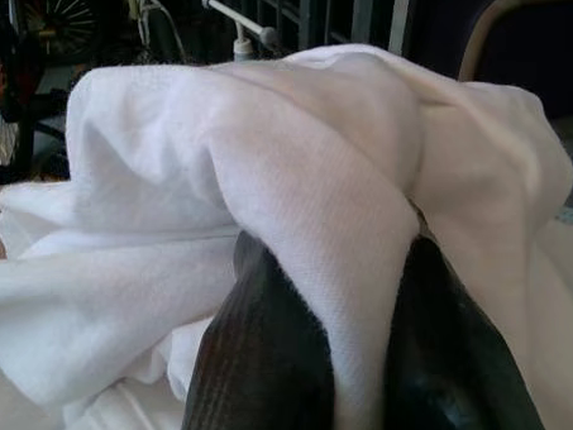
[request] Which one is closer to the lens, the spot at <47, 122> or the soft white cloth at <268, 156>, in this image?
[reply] the soft white cloth at <268, 156>
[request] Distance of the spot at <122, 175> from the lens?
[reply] 3.9 inches
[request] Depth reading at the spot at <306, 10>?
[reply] 45.1 inches
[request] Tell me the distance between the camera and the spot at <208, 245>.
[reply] 3.9 inches
